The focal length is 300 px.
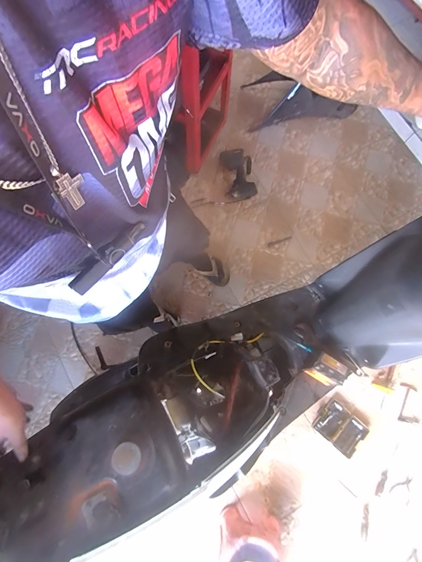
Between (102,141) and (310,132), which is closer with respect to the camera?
(102,141)

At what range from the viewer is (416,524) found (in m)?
1.194

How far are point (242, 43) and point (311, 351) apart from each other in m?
0.978

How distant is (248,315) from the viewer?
1084 millimetres

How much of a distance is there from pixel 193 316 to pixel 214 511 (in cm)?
78.2

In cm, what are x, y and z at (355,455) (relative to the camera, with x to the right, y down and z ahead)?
(59.5, 71.8, 124.1)

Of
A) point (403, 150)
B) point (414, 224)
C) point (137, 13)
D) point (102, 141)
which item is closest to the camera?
point (137, 13)

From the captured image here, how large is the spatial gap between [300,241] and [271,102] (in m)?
0.787

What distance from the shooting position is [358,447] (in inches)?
48.45

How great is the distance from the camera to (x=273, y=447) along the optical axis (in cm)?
125.8

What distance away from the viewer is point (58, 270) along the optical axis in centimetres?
33.6

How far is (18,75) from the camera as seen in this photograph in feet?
0.619

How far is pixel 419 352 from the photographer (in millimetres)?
887

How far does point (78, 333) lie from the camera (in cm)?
135.9

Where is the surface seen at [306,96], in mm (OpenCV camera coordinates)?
(518, -1002, 1635)

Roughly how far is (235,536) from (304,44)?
1.355 m

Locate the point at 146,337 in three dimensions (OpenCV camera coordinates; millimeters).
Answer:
(-287, 251, 1336)

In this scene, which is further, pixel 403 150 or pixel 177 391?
pixel 403 150

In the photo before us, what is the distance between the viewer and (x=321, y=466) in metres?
1.234

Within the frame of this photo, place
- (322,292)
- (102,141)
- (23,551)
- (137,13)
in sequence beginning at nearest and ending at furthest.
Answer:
1. (137,13)
2. (102,141)
3. (23,551)
4. (322,292)

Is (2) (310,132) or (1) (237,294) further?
(2) (310,132)

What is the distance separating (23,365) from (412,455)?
5.540ft
